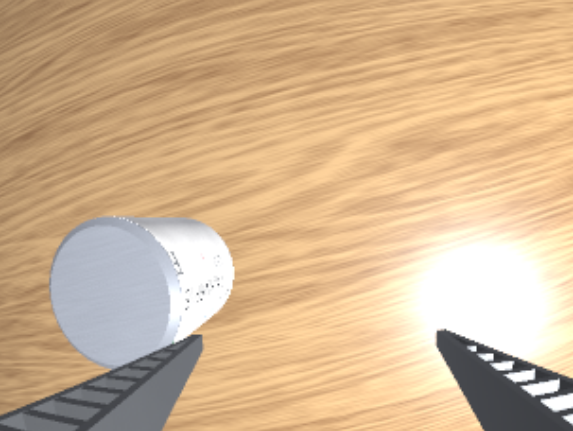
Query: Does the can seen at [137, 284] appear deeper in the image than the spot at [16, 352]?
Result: No.
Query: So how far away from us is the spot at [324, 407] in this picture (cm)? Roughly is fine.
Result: Roughly 28 cm.
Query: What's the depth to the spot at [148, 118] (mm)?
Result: Its depth is about 293 mm.
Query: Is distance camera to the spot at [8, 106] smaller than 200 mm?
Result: No.
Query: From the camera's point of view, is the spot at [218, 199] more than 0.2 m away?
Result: Yes.
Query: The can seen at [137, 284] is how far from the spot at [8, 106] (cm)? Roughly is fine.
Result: Somewhere around 26 cm.
